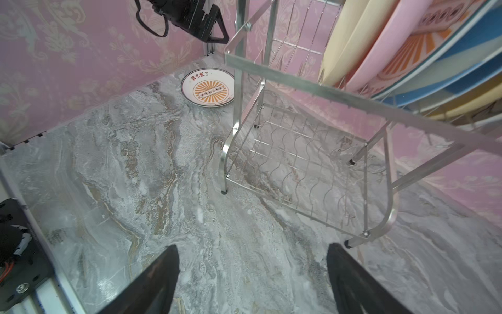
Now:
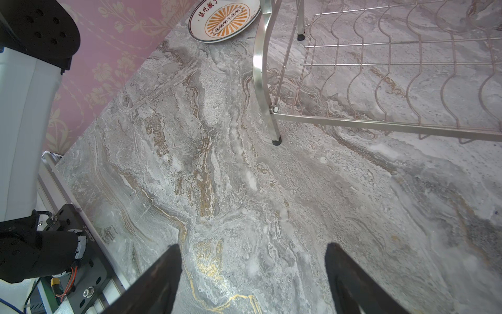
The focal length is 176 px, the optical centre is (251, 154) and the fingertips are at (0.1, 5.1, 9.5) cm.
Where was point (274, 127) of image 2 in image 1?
[225, 182]
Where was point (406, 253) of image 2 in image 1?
[279, 276]
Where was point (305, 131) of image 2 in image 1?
[243, 189]
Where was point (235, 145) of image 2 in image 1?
[194, 186]
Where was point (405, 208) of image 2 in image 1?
[285, 250]
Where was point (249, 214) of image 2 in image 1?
[192, 239]
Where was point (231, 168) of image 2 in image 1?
[187, 202]
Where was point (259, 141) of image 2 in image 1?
[212, 188]
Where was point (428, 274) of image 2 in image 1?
[286, 289]
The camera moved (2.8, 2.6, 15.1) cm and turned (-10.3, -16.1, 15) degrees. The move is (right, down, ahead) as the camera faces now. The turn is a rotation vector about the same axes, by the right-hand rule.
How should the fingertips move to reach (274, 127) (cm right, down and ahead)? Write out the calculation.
In image 1: (225, 182)
Lens distortion: small, but non-square pixels can throw off triangulation
Depth by eye ≈ 25.5 cm
Right of the camera ≈ 3.4 cm
Down from the camera ≈ -3.6 cm
Offset = (right, down, depth) - fingertips = (3.4, -3.6, 25.5) - (0.1, 5.1, 9.5) = (3.3, -8.7, 16.0) cm
Between the fingers? no
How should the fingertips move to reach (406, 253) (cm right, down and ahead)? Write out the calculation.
In image 1: (279, 276)
Lens distortion: small, but non-square pixels can throw off triangulation
Depth by eye ≈ 20.3 cm
Right of the camera ≈ 18.0 cm
Down from the camera ≈ 10.7 cm
Offset = (right, down, depth) - fingertips = (18.0, 10.7, 20.3) - (0.1, 5.1, 9.5) = (17.9, 5.6, 10.8) cm
Between the fingers? no
